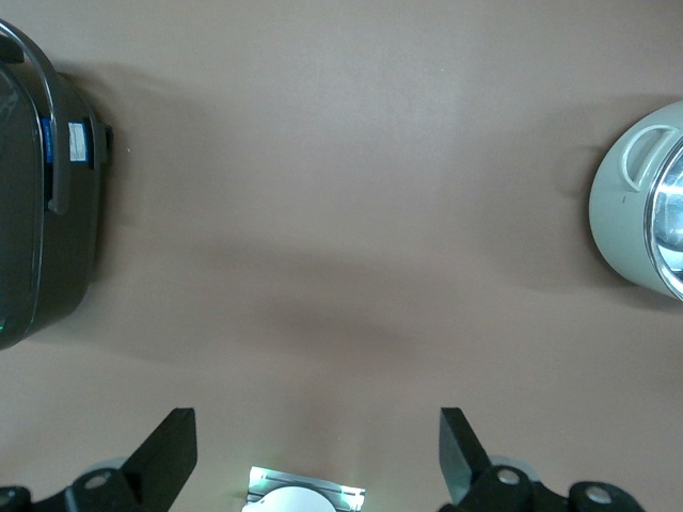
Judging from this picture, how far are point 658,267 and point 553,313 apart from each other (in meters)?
0.173

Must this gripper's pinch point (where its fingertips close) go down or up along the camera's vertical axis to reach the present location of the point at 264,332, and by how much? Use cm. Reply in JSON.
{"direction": "down", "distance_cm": 4.6}

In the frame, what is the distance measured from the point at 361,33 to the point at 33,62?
0.370 meters

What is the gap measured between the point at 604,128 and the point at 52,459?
0.992 meters

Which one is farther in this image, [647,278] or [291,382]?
[291,382]

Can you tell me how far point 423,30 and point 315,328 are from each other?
0.433 metres

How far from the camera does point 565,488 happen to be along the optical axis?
66.5 centimetres

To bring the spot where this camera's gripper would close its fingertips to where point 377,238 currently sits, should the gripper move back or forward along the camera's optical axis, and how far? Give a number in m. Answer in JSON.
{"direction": "forward", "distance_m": 0.425}

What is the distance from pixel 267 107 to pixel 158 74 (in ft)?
0.501

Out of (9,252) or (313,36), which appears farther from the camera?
(313,36)

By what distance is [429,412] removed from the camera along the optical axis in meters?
0.646

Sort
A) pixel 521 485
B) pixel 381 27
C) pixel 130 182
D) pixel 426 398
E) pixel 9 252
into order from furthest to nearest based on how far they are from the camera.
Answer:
1. pixel 426 398
2. pixel 130 182
3. pixel 381 27
4. pixel 9 252
5. pixel 521 485

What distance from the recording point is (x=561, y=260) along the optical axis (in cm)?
58.6

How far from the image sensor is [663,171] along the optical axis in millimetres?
424

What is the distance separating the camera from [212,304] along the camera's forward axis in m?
0.622

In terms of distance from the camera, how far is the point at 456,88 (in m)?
0.540

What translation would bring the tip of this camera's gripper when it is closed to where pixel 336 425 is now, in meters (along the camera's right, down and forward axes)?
(-0.003, 0.200, 0.493)

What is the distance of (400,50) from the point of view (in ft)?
1.748

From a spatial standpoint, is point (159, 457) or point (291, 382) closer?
point (159, 457)

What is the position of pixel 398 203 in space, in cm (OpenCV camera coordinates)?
(7.5, -8.0, 57.6)

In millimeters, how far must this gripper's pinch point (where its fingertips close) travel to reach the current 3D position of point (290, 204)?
447

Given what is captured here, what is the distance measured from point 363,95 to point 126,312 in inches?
18.66

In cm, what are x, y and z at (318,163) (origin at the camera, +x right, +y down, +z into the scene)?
(-3.6, -13.3, 56.9)

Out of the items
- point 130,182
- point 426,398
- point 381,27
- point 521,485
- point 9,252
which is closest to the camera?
point 521,485

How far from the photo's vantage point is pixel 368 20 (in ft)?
1.728

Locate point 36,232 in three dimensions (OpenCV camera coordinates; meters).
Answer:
(-0.341, -0.032, 0.454)

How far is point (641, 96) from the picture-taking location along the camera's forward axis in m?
0.533
